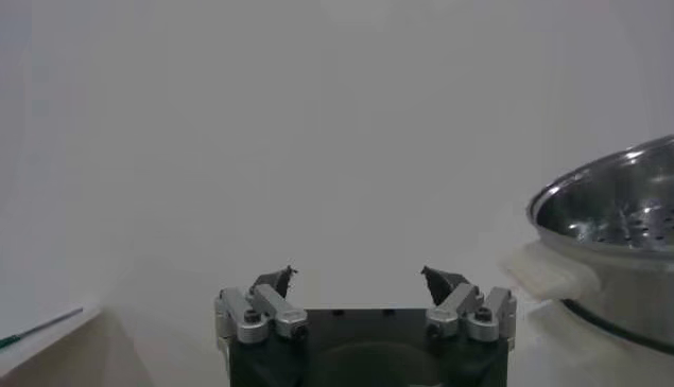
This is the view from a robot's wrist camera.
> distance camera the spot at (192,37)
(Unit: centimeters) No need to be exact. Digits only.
56
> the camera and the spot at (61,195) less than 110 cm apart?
yep
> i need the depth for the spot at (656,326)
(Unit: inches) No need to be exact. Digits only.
9
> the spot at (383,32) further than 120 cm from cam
nope
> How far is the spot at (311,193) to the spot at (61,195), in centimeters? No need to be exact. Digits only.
42
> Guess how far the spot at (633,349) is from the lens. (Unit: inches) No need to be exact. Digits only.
10
